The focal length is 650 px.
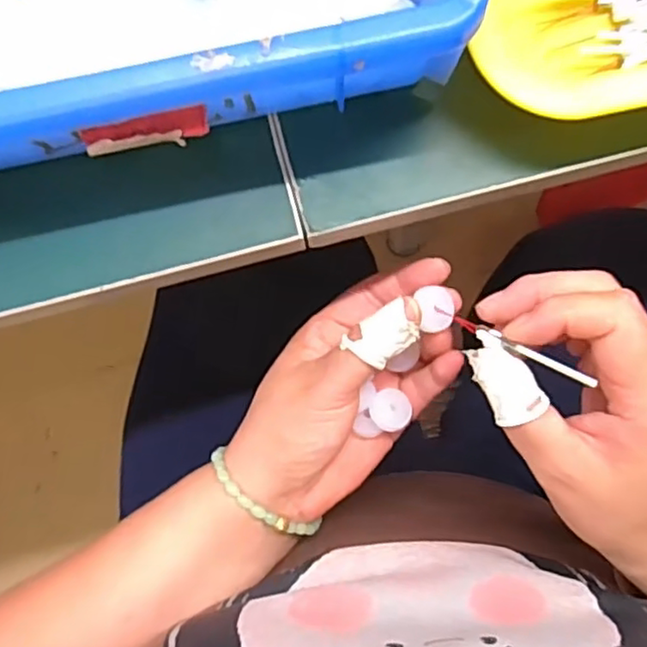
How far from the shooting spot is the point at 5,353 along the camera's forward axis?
0.941m

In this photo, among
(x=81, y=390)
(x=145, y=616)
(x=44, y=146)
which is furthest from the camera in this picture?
(x=81, y=390)

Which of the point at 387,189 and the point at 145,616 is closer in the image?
the point at 387,189

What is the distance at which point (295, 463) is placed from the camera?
29.5cm

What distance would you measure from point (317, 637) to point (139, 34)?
0.236 meters

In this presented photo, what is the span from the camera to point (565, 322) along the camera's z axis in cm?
24.0

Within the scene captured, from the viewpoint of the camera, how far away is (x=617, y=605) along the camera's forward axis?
0.265 meters

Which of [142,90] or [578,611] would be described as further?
[578,611]

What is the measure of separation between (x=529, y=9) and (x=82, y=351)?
81.5cm

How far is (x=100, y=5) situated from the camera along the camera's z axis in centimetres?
25.3

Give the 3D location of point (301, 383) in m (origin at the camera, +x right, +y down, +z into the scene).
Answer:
(-0.010, 0.028, 0.301)

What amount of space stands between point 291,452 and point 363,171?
0.417ft

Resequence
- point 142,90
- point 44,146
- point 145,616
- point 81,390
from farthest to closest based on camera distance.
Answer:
point 81,390
point 145,616
point 44,146
point 142,90

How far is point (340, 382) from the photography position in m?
0.292

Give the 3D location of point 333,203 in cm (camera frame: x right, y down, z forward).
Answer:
(0.4, -4.7, 25.9)

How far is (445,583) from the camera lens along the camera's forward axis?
27.8 cm

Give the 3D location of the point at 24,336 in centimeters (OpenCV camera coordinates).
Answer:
(-41.4, 1.9, 93.4)

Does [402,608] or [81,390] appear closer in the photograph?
[402,608]

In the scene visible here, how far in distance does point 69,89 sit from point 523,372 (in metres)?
0.188

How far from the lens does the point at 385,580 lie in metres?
0.284

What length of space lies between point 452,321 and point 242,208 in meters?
0.106

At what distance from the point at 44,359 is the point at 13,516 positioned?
9.04 inches

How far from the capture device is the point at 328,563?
0.307m
